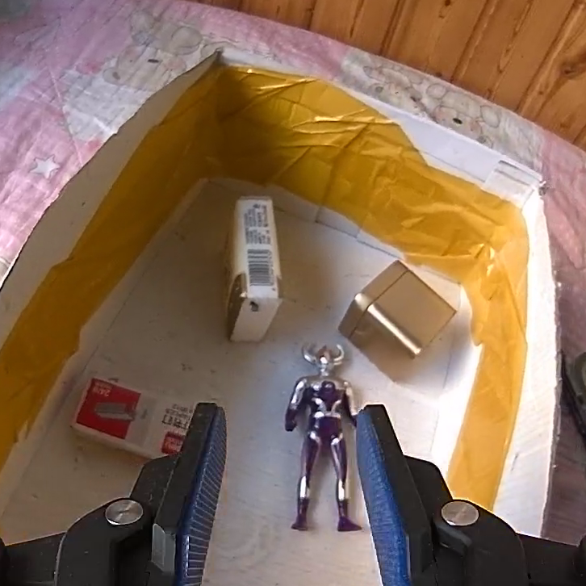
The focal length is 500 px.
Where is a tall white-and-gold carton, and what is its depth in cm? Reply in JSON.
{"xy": [255, 268], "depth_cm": 27.6}
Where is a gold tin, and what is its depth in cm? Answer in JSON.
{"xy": [399, 316], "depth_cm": 28.6}
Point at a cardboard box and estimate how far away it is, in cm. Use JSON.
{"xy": [532, 272], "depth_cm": 25.2}
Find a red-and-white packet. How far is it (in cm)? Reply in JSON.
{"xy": [130, 419], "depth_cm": 25.3}
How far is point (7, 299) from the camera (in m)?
0.18
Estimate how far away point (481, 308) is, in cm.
31.7
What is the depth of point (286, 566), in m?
0.24
